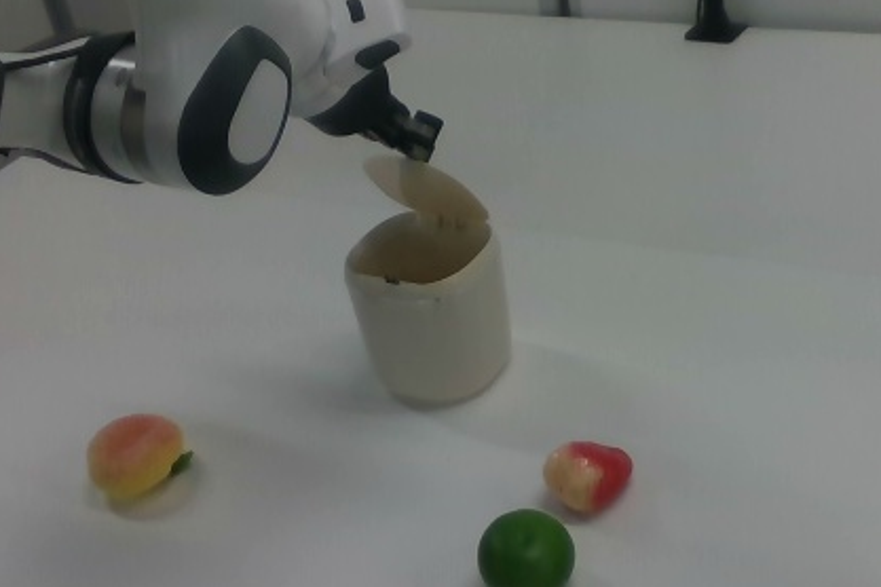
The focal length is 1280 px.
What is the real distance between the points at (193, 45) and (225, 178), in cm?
8.8
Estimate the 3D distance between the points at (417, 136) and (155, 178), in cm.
24.7
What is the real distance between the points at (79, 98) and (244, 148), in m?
0.116
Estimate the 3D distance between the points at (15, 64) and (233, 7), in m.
0.145
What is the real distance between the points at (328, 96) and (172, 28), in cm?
15.3
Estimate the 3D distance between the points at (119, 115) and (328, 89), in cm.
16.0
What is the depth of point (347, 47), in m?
0.916
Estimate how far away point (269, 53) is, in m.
0.849
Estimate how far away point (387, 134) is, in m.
1.053
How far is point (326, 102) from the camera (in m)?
0.945
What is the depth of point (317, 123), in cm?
98.9
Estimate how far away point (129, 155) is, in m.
0.843
